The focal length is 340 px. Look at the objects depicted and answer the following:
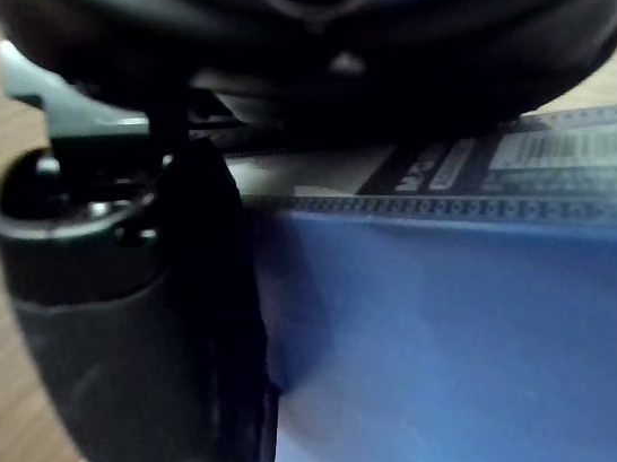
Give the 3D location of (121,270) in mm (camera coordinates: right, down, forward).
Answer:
(-26, 6, 47)

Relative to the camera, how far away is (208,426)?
59mm

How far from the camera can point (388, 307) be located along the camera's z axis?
65 millimetres

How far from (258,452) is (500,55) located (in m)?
0.09

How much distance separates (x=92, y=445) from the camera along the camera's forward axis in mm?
57

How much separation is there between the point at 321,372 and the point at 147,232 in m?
0.06

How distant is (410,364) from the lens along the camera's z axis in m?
0.07

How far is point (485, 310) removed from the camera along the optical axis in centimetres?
5.7

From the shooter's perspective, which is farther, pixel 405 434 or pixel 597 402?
pixel 405 434

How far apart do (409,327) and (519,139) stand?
4.3cm

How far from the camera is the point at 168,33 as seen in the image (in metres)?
0.04

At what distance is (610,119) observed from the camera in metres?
0.07

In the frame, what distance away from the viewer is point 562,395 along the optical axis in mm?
58

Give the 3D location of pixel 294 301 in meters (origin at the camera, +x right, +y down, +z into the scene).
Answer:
(-0.003, 0.015, 0.074)

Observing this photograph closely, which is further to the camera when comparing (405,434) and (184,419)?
(405,434)

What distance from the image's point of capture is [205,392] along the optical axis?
5.8 centimetres

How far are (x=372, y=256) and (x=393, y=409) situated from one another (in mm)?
40

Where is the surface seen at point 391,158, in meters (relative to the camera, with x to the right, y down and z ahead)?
(0.018, -0.015, 0.074)

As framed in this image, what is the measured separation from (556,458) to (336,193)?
0.06 meters
